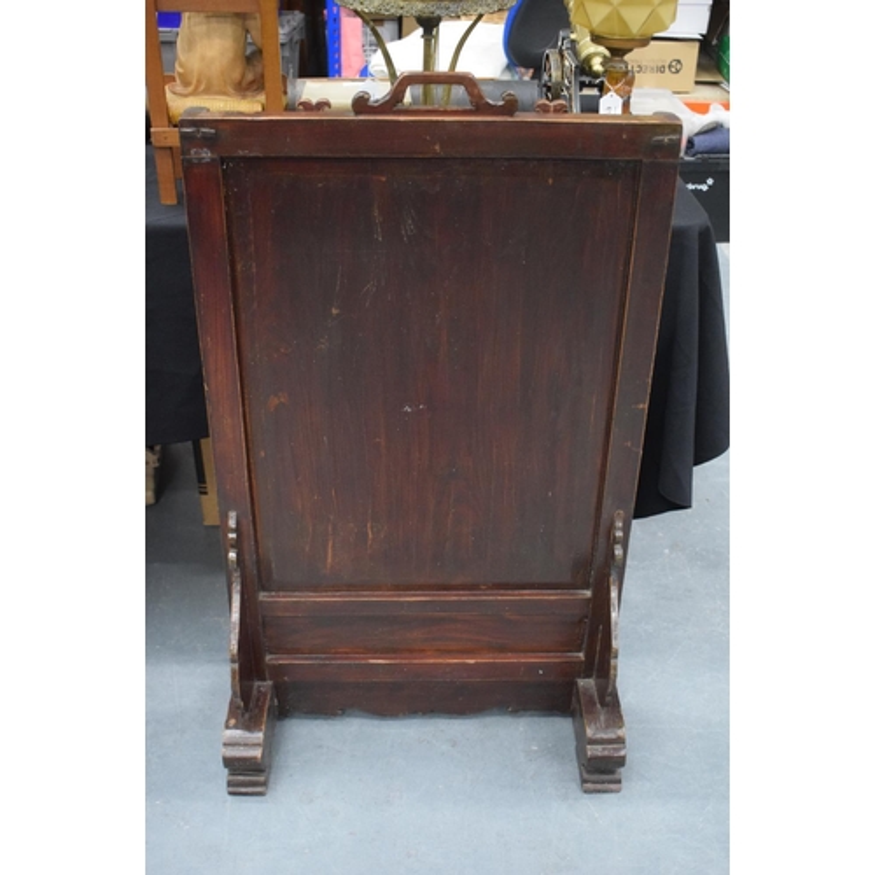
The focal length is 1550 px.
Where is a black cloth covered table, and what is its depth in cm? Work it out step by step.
Position in the image: (671, 392)
Edges: (146, 319), (728, 371)
Size in the image = √((728 - 146)² + (371 - 319)²) = 584 px
Actual size ≈ 81.3 cm
Depth = focal length × actual size / size in the image = 1550 × 81.3 / 584 = 215.8 cm
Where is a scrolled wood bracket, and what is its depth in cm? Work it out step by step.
Position in the image: (244, 714)
Edges: (233, 511), (251, 795)
Size in the image = √((251 - 233)² + (795 - 511)²) = 285 px
Actual size ≈ 39.0 cm
Depth = focal length × actual size / size in the image = 1550 × 39.0 / 285 = 212.1 cm
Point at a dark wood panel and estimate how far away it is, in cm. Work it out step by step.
Position in the image: (436, 137)
Edges: (181, 133), (678, 137)
Size in the image = √((678 - 181)² + (137 - 133)²) = 497 px
Actual size ≈ 57.9 cm
Depth = focal length × actual size / size in the image = 1550 × 57.9 / 497 = 180.6 cm
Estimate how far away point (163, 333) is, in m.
2.14
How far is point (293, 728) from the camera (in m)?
2.25
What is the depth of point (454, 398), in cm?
198.2
